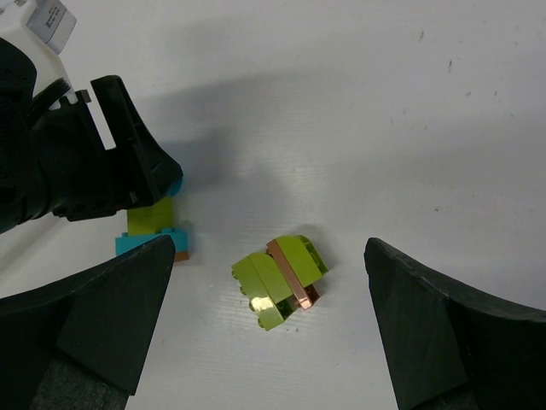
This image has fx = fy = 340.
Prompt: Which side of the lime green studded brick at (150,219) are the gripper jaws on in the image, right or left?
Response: right

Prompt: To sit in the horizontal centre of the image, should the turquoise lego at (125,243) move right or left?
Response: right

